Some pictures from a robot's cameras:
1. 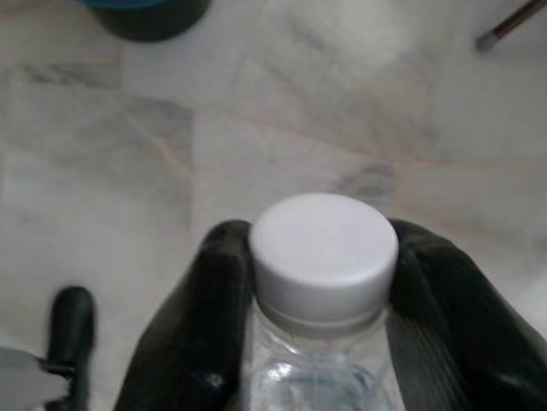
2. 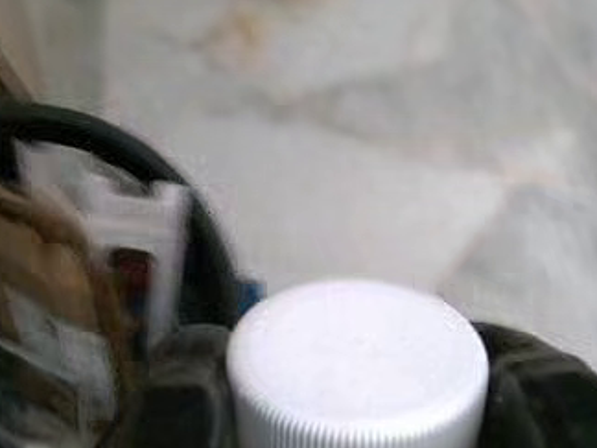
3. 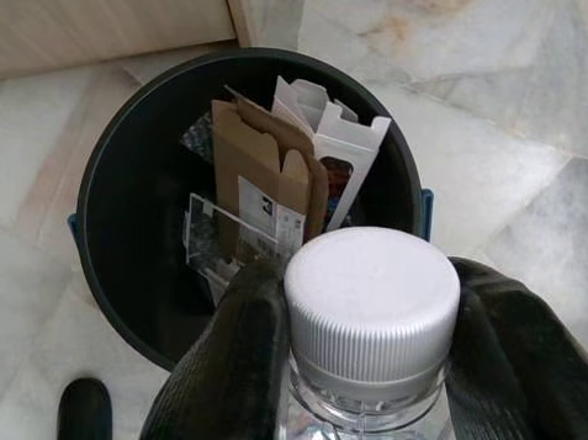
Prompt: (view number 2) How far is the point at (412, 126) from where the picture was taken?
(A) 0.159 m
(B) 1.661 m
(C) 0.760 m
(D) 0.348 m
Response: (C) 0.760 m

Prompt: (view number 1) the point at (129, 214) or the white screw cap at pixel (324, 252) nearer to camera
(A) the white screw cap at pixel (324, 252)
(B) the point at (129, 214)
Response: (A) the white screw cap at pixel (324, 252)

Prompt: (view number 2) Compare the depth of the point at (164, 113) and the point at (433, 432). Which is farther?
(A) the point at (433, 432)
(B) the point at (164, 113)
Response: (B) the point at (164, 113)

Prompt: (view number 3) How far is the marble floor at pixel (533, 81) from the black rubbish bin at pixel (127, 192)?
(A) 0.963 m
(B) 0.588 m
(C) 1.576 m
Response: (B) 0.588 m

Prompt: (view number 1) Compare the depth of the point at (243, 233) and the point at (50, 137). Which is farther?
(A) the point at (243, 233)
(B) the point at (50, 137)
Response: (B) the point at (50, 137)

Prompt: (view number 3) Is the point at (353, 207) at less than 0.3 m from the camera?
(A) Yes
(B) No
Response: (B) No

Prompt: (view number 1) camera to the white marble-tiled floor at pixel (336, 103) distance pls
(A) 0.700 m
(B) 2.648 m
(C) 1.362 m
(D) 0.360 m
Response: (A) 0.700 m

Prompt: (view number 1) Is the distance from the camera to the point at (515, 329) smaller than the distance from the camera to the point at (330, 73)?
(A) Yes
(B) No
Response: (A) Yes

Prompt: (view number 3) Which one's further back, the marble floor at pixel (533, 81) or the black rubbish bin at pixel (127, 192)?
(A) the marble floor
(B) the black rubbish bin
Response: (A) the marble floor

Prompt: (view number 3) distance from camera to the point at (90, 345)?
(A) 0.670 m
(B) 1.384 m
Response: (A) 0.670 m

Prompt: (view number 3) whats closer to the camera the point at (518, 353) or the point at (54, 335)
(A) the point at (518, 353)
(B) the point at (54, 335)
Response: (A) the point at (518, 353)

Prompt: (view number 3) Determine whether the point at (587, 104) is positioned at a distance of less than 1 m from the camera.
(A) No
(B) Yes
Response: (B) Yes

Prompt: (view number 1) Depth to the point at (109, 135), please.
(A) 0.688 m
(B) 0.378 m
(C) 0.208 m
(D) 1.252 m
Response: (A) 0.688 m

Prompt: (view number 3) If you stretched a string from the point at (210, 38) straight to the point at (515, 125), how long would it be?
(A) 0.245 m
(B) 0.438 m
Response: (B) 0.438 m

